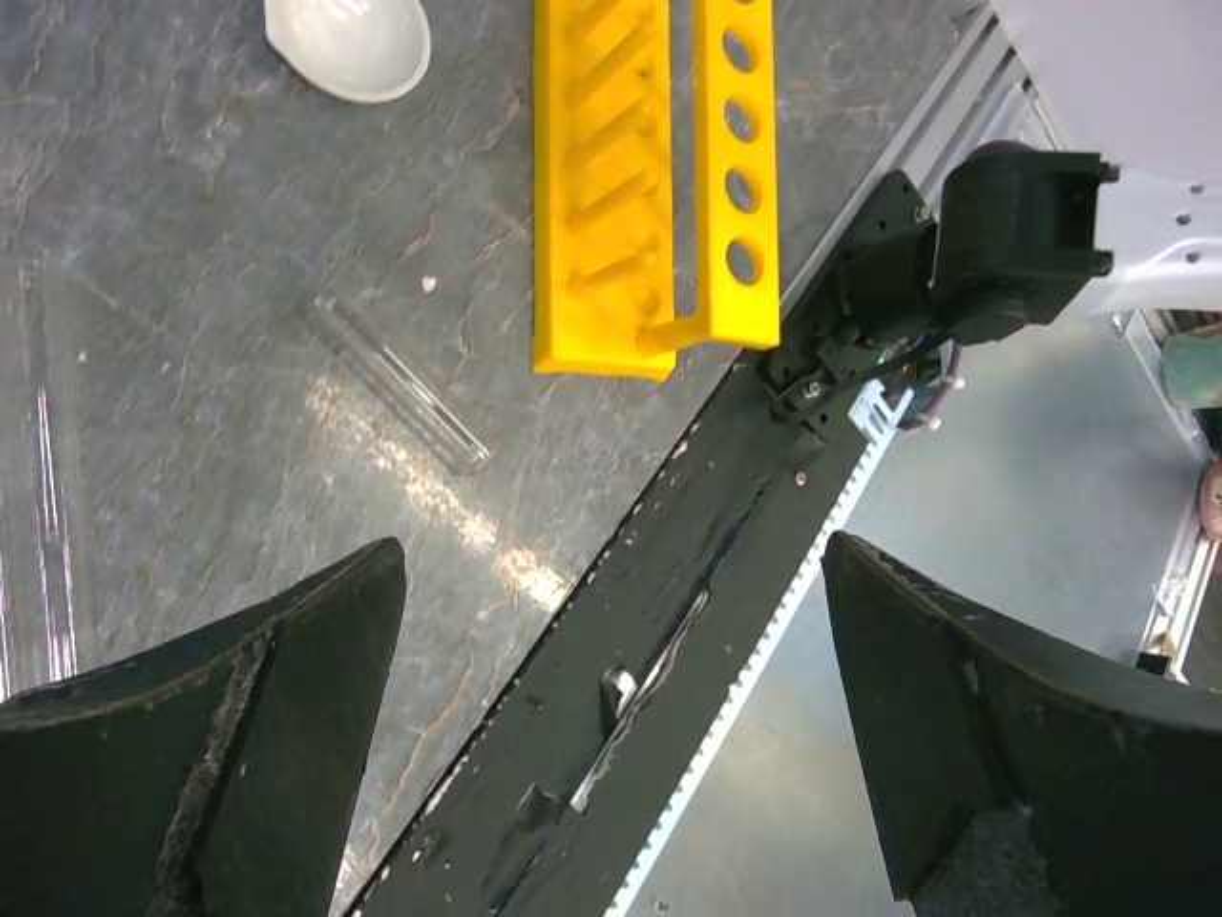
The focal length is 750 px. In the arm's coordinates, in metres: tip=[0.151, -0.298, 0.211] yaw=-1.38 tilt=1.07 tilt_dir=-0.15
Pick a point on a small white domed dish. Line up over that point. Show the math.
Small white domed dish: at (363, 48)
Going straight down, the gripper lands at: (374, 543)
Gap right in the image: about -0.015 m
Gap up in the image: about 0.210 m
Image right, in the arm's axes = (cos(yaw), sin(yaw)) = (cos(-1.38), sin(-1.38)) = (0.190, -0.982)
Image up, in the arm's axes = (-sin(yaw), cos(yaw)) = (0.982, 0.190)
Move = gap right * image right + gap up * image up = -0.015 * (0.190, -0.982) + 0.210 * (0.982, 0.190) = (0.203, 0.055) m
Target = tip + move = (0.151, -0.298) + (0.203, 0.055) = (0.354, -0.243) m
Length of the move = sqrt(0.203^2 + 0.055^2) = 0.210 m
Lined up before the move (within 0.02 m)? 0.210 >= 0.02, so no
